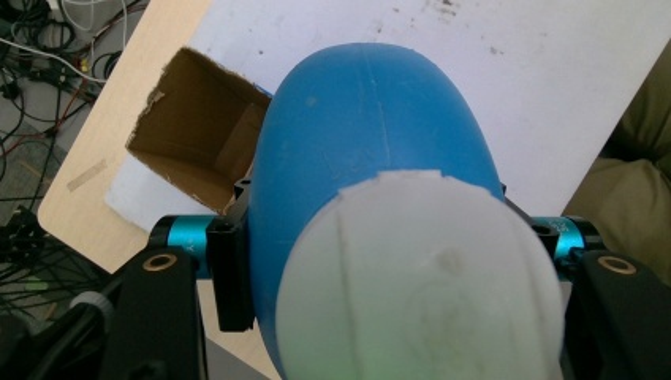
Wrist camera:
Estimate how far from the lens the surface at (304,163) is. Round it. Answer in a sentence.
The surface at (304,163) is at a depth of 8 cm.
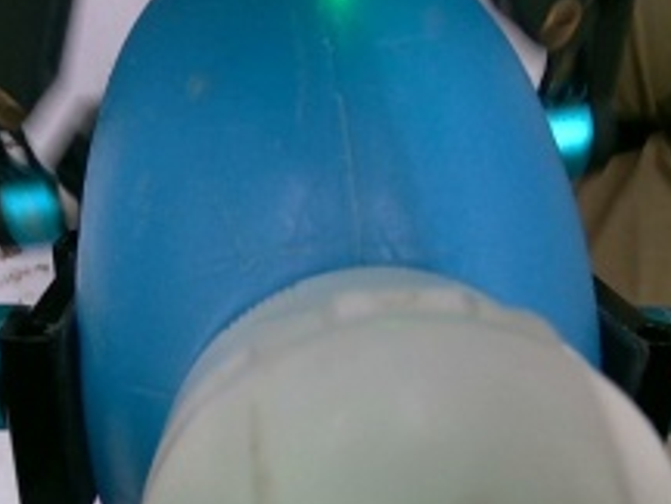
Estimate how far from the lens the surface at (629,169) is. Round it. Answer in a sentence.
The surface at (629,169) is at a depth of 49 cm.
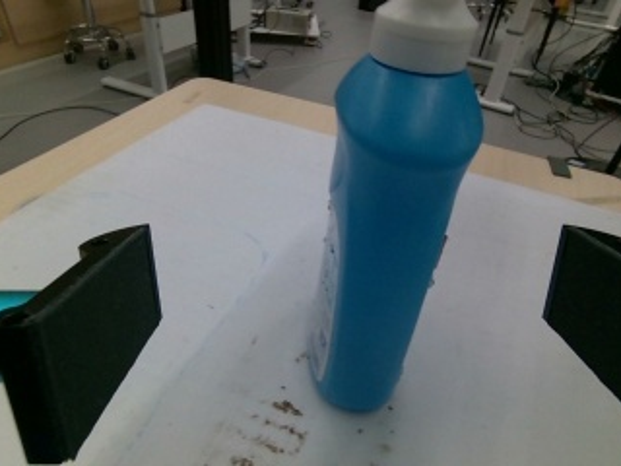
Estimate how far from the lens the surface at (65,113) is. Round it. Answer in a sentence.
The surface at (65,113) is at a depth of 198 cm.
